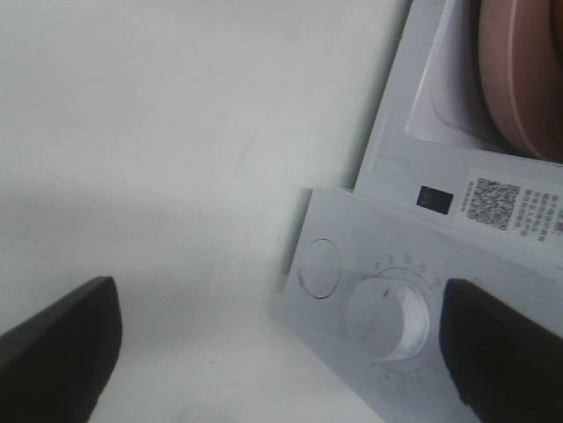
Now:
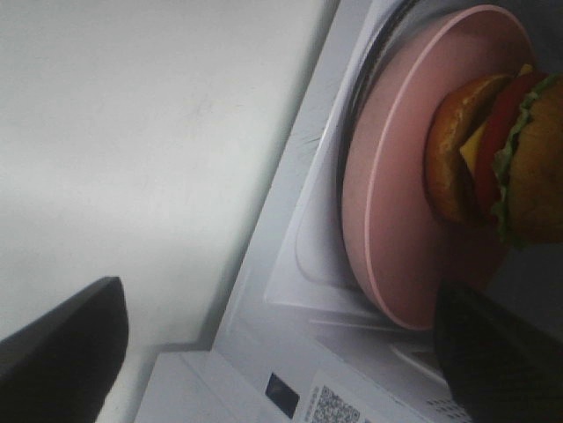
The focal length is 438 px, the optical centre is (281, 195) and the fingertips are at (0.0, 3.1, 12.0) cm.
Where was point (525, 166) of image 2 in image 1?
out of view
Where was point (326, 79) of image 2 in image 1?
out of view
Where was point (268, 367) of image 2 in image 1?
[418, 183]
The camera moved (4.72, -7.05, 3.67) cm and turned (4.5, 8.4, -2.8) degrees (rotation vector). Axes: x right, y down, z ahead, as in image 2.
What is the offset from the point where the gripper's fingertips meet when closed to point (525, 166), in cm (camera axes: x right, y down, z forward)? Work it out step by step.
Same point in image 1: out of view, so can't triangulate
Estimated depth ≈ 24.3 cm
Right of the camera ≈ 13.4 cm
Down from the camera ≈ -1.5 cm
Offset = (right, down, depth) − fingertips = (13.4, -1.5, 24.3) − (0.0, 3.1, 12.0) = (13.4, -4.6, 12.3) cm
Would the fingertips close on that exact spot? no
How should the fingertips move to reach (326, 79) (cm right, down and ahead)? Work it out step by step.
Same point in image 1: out of view, so can't triangulate
Estimated depth ≈ 26.0 cm
Right of the camera = (x − centre x) × depth / focal length = (326 − 281) × 26.0 / 438 = 2.7 cm
Down from the camera = (y − centre y) × depth / focal length = (79 − 195) × 26.0 / 438 = -6.9 cm
Offset = (right, down, depth) − fingertips = (2.7, -6.9, 26.0) − (0.0, 3.1, 12.0) = (2.7, -10.0, 14.0) cm
Would the fingertips close on that exact spot? no
